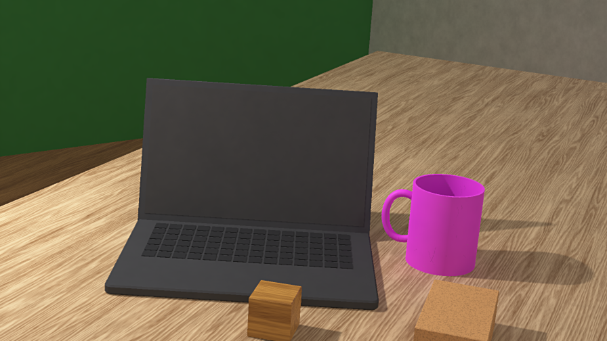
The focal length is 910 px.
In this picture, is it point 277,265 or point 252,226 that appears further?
point 252,226

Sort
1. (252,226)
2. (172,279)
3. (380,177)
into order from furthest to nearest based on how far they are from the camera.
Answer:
(380,177) > (252,226) > (172,279)

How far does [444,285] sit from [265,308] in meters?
0.209

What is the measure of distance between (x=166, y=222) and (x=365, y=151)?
0.949ft

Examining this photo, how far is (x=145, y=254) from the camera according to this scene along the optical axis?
1132mm

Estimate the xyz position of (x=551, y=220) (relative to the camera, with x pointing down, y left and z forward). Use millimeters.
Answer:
(75, -375, 1375)

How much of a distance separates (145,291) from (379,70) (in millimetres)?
1441

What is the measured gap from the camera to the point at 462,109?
6.604 feet

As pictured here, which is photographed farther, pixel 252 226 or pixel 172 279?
pixel 252 226

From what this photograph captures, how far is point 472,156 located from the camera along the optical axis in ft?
5.486

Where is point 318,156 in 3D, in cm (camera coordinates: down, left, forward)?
(-1.9, -2.1, 124.8)

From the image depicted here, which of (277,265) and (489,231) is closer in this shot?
(277,265)

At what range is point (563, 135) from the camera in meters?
1.854

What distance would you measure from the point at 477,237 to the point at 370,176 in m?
0.173

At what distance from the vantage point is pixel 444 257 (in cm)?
114.9

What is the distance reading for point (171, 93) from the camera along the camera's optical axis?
124.8 centimetres

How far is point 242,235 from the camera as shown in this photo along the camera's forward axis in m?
1.211

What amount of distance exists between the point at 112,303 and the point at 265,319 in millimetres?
188

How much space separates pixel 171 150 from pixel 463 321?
19.58 inches

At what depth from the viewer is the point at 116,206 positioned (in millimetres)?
1322

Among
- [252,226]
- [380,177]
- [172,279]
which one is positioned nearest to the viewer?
[172,279]

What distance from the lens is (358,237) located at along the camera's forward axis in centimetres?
123.0

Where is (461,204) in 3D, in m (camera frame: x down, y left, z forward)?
(0.042, -0.196, 1.128)
